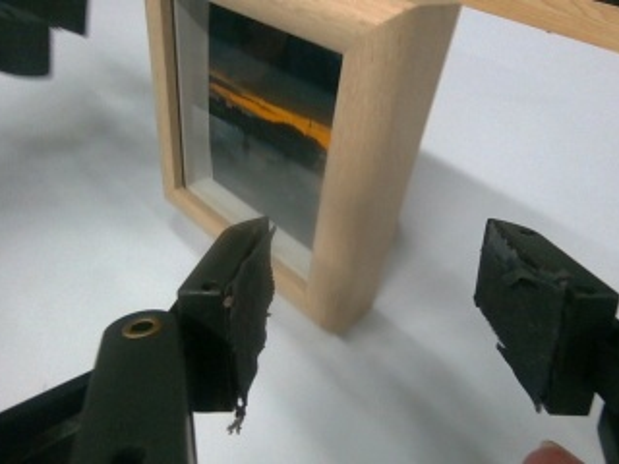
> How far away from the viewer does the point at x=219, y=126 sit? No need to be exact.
18 centimeters
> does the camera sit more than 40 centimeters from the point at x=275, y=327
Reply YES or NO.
NO
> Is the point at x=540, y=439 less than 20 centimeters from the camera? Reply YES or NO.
YES
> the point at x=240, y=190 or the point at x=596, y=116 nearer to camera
the point at x=240, y=190
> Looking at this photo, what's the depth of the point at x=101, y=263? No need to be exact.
22 centimeters
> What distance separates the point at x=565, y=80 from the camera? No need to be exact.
25 centimeters
